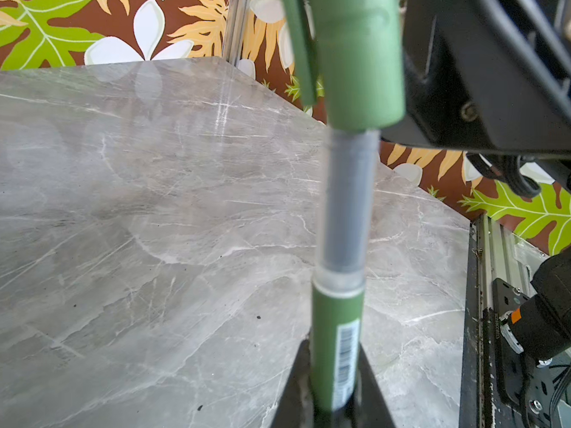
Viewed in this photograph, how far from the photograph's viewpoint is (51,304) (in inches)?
10.48

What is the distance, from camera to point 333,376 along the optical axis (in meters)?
0.07

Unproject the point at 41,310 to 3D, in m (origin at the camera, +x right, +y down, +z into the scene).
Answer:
(-0.187, 0.069, 0.262)

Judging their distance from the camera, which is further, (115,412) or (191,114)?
(191,114)

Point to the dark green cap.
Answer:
(357,32)

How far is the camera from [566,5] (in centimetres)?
5.2

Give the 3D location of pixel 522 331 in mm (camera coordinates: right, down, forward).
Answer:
(305, 141, 333)

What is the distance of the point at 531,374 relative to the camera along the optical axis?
31.9 cm

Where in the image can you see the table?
(99, 209)

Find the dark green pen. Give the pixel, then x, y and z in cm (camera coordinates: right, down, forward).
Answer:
[335, 341], at (1.1, 2.5, 6.0)

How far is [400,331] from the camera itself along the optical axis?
1.089 ft

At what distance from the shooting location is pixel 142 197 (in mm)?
366

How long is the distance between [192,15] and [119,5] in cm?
15.6

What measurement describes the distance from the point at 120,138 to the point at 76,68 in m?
0.19

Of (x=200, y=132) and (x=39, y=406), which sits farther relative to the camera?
(x=200, y=132)

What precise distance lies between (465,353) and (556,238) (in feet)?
1.36

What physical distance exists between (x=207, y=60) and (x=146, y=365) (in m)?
0.63

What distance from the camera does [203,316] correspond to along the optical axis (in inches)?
11.41

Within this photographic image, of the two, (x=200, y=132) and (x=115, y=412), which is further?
(x=200, y=132)

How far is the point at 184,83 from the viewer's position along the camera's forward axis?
0.58 metres
